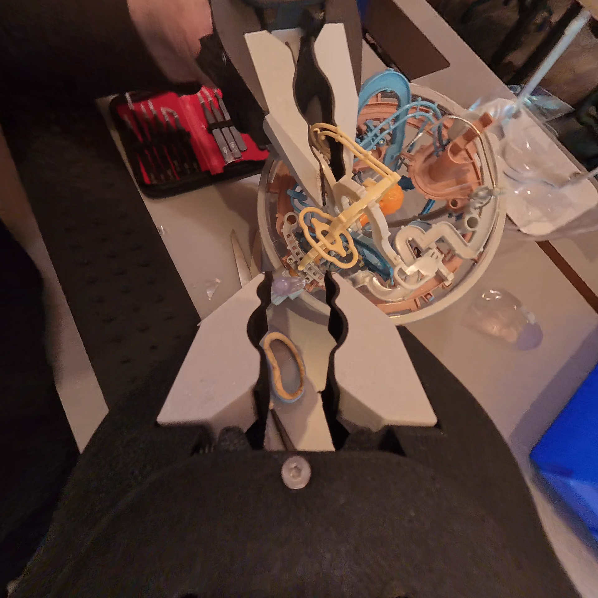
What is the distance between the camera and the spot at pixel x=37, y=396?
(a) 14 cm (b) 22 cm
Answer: b
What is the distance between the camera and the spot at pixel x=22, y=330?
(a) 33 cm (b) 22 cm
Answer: b
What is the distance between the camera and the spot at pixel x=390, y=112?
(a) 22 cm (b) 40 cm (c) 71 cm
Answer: a
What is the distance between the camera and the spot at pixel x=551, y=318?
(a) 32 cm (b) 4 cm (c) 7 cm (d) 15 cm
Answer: a
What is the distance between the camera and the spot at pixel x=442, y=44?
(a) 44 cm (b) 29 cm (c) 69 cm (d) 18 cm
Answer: a
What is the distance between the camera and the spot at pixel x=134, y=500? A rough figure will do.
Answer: 5 cm
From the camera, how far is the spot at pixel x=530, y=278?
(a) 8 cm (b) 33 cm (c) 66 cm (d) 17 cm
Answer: b
